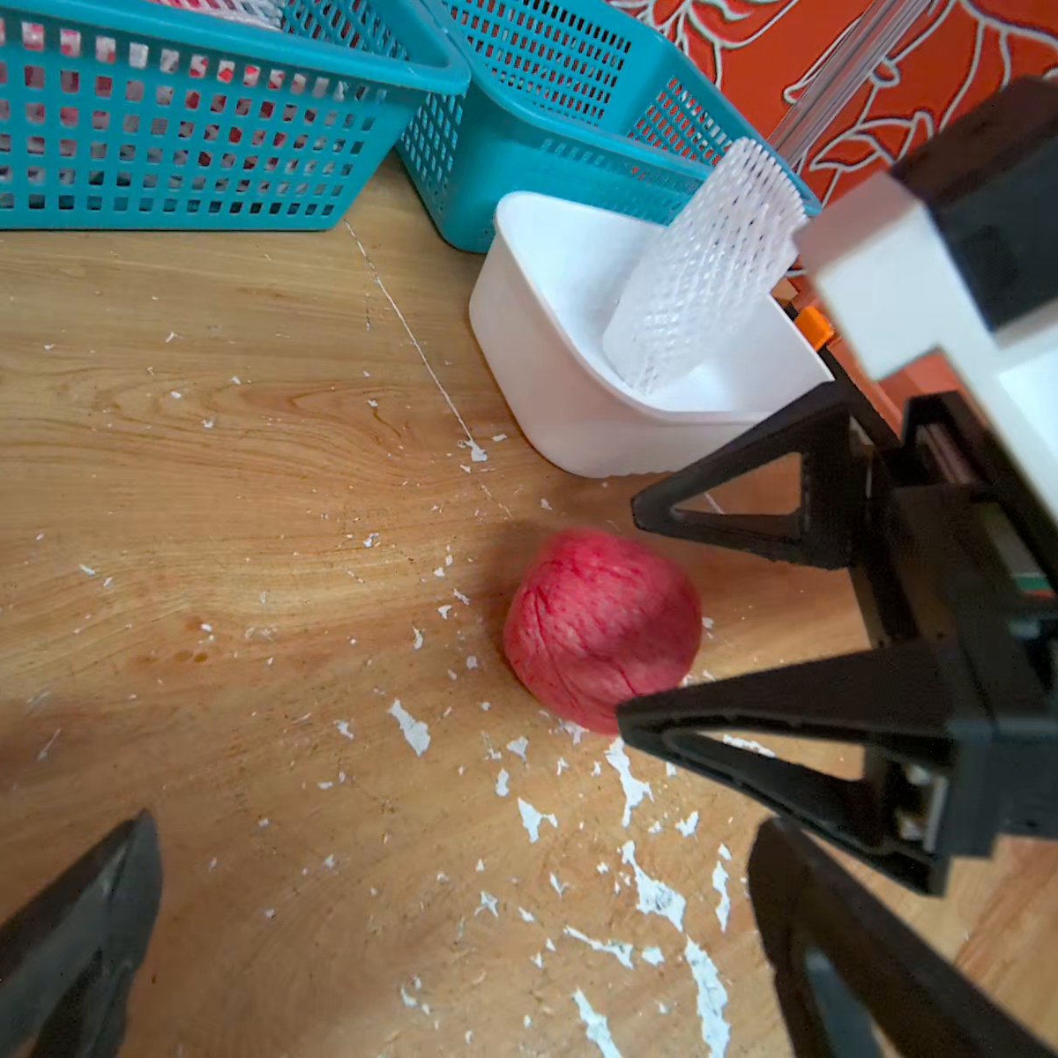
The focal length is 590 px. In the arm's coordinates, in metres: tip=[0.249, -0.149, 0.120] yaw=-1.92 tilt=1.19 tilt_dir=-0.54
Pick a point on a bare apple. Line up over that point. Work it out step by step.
Bare apple: at (600, 628)
Where the gripper would land: (304, 925)
Error right in the picture ≈ 0.084 m
Error up in the picture ≈ 0.085 m
Picture right, in the arm's axes = (cos(yaw), sin(yaw)) = (cos(-1.92), sin(-1.92)) = (-0.342, -0.940)
Picture up, in the arm's axes = (-sin(yaw), cos(yaw)) = (0.940, -0.342)
Move = error right * picture right + error up * picture up = 0.084 * (-0.342, -0.940) + 0.085 * (0.940, -0.342) = (0.051, -0.108) m
Target = tip + move = (0.249, -0.149) + (0.051, -0.108) = (0.300, -0.257) m
Distance to move = sqrt(0.051^2 + (-0.108)^2) = 0.119 m
Lined up before moving (within 0.02 m)? 0.119 >= 0.02, so no
